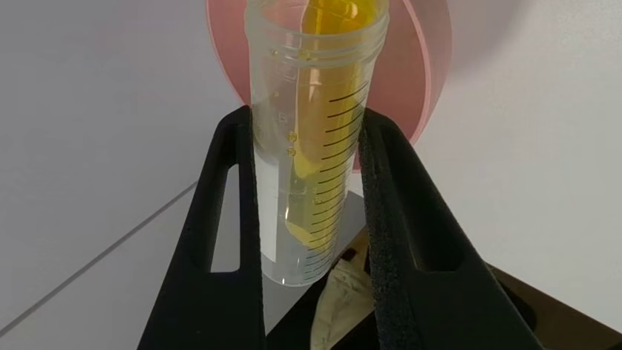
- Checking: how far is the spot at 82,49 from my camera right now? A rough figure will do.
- Approx. 0.29 meters
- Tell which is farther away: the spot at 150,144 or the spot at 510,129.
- The spot at 150,144
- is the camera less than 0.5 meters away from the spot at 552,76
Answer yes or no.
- Yes
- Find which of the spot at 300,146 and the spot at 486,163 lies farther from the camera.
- The spot at 486,163
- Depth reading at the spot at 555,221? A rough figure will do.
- Approx. 0.32 meters
